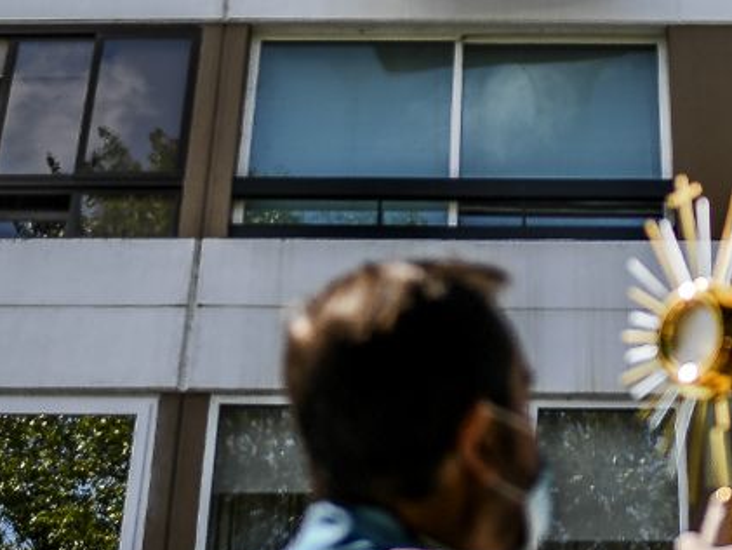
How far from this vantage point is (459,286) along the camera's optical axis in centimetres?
239

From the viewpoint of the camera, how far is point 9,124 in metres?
12.3

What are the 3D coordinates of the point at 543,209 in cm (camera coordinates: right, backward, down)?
(143, -1158, -52)

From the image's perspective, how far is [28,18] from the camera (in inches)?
493

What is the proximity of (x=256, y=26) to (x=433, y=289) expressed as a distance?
10.3 meters

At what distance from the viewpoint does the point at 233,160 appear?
1184cm

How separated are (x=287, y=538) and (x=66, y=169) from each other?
359cm

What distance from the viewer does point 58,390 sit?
11096 mm

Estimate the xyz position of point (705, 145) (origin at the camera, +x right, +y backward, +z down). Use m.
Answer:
(2.72, -11.40, -1.04)

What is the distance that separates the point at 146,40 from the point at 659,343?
29.4ft

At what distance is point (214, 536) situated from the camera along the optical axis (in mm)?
10666

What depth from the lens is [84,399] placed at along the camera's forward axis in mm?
11142

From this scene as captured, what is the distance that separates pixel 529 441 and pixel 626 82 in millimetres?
9968

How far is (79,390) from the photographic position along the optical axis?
1108 centimetres

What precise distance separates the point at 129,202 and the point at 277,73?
1.67 meters

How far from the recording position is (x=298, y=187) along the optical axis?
38.6 feet

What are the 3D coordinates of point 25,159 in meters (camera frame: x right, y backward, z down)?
(-2.74, -12.15, -0.95)
